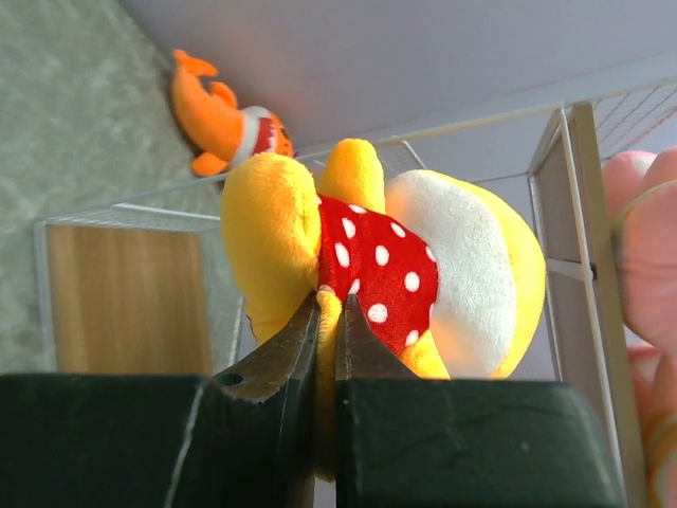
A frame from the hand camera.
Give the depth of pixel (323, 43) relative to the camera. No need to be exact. 55 centimeters.
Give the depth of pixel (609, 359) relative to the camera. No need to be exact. 21 centimeters.
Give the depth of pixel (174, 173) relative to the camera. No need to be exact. 52 centimeters.
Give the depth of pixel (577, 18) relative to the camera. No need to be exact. 51 centimeters.
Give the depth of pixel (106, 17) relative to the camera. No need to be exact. 45 centimeters.
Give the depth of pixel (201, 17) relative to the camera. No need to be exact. 52 centimeters.
